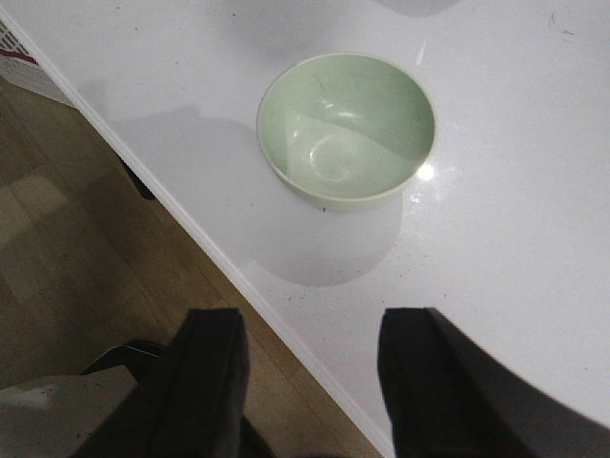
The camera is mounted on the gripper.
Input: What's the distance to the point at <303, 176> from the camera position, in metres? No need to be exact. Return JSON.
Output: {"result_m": 0.40}
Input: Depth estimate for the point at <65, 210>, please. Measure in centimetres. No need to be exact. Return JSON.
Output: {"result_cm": 125}
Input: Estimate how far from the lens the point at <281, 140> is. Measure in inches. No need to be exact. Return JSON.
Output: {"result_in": 15}
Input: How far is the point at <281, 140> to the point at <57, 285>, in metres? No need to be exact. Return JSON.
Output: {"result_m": 1.01}
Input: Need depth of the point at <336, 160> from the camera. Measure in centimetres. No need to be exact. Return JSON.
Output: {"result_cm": 40}
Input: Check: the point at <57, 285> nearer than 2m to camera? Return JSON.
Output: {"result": true}
